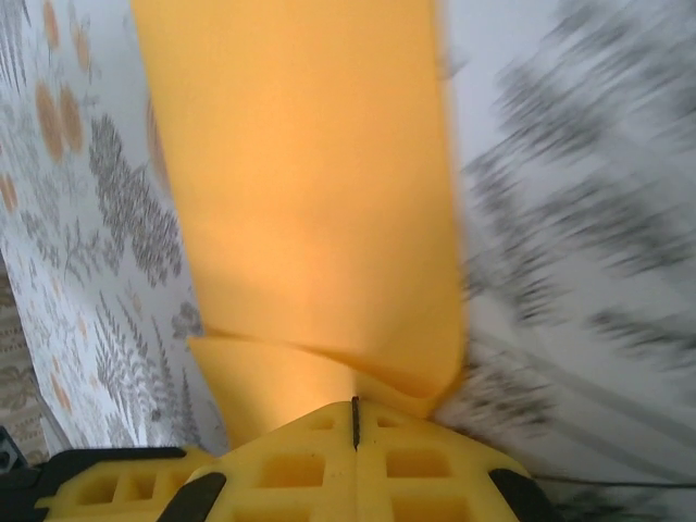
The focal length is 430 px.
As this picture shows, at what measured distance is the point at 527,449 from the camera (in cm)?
6.8

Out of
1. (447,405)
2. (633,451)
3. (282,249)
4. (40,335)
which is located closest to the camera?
(633,451)

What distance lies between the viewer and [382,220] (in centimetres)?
7.6

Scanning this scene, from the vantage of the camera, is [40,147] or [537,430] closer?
[537,430]

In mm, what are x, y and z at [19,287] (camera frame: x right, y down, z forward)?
(-367, 30, 464)

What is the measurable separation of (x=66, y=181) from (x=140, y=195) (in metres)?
0.101

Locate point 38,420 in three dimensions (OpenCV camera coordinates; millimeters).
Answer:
(-459, 234, 616)

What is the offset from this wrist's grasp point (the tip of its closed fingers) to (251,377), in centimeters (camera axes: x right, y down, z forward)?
(-3.0, -0.2, 2.8)

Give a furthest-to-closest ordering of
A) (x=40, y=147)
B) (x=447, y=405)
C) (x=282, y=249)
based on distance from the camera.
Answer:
(x=40, y=147) → (x=282, y=249) → (x=447, y=405)

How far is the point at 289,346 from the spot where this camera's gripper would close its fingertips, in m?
0.024

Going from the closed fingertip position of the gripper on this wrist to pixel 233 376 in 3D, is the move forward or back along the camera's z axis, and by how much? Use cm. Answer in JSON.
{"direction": "forward", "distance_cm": 3.5}

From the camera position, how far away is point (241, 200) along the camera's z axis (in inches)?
4.11

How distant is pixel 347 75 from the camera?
0.244ft

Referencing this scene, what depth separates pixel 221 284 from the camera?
0.397 ft

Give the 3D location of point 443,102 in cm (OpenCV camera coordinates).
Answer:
(1.4, -2.4, 6.4)

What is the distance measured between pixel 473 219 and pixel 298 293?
4.6 centimetres

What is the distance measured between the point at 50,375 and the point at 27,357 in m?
0.213

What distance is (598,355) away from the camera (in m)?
0.057

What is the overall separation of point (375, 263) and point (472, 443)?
35 millimetres

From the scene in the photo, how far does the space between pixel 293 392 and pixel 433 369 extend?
4.6 cm

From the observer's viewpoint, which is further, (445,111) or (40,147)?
(40,147)

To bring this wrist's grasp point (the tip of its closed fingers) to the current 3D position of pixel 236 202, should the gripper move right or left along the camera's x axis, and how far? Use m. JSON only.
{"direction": "left", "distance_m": 0.030}

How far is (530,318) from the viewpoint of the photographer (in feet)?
0.206

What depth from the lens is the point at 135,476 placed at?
0.129 metres

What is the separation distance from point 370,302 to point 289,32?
0.055m

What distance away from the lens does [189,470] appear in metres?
0.134
